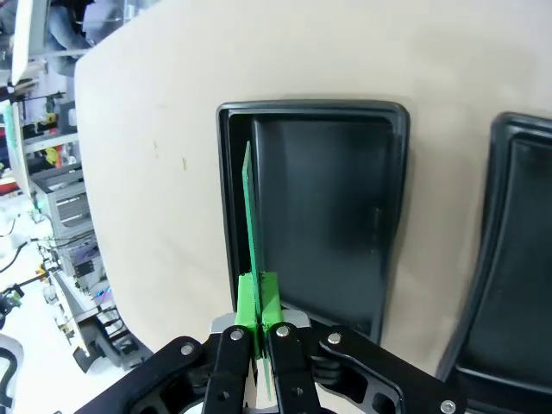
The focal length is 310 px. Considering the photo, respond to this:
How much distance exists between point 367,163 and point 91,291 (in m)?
2.87

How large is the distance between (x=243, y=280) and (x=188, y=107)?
0.700 feet

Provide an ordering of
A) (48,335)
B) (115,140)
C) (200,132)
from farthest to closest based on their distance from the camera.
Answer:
(48,335) > (115,140) > (200,132)

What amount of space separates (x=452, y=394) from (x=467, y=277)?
12.5 cm

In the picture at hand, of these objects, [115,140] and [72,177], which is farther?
[72,177]

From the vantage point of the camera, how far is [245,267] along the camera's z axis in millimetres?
267

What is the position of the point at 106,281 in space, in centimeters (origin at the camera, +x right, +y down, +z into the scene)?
(-161.6, 65.1, 262.3)

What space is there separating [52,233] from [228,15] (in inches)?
80.77

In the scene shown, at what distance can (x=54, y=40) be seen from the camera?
147.5 cm

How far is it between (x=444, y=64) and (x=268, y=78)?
0.13 meters

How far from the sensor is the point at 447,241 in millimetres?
176

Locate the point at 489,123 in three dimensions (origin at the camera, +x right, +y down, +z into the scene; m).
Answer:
(0.119, -0.050, 0.141)

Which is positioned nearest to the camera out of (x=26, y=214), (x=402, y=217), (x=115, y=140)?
(x=402, y=217)

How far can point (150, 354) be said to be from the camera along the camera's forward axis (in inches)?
119.47

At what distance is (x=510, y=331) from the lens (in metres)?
0.16

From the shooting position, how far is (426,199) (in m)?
0.18

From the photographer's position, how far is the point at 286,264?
264 millimetres

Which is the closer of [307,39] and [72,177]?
[307,39]

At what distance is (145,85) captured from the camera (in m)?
0.33

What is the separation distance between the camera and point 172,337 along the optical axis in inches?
18.85

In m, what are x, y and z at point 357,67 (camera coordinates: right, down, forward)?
(0.051, -0.092, 0.180)

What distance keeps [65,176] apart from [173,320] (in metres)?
2.15

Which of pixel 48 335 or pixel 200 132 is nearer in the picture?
pixel 200 132
